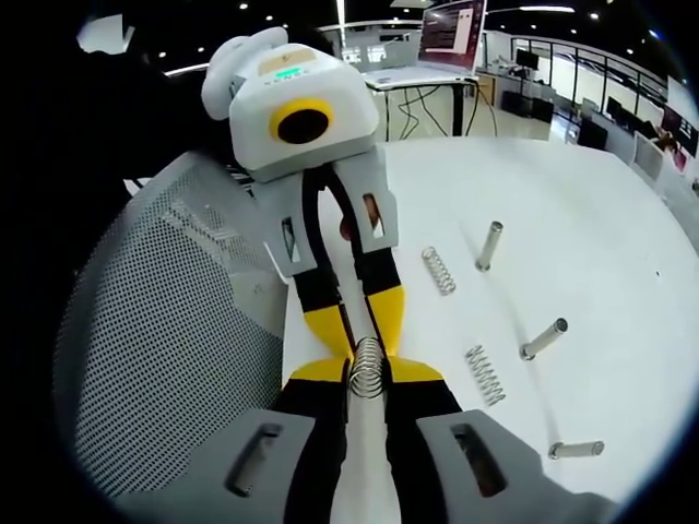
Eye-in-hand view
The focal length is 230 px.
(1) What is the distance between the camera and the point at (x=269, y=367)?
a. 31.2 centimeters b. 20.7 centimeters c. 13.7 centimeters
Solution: b. 20.7 centimeters
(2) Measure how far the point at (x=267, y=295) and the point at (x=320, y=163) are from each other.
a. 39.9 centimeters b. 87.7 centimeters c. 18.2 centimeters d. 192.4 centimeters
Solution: c. 18.2 centimeters
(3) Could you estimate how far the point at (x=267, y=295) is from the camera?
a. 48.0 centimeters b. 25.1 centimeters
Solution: b. 25.1 centimeters
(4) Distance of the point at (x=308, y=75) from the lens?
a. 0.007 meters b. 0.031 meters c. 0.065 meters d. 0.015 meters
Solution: c. 0.065 meters
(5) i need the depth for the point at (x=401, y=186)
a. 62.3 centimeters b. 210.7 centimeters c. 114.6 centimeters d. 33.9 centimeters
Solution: d. 33.9 centimeters
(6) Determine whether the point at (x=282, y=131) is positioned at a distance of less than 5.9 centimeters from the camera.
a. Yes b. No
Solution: b. No
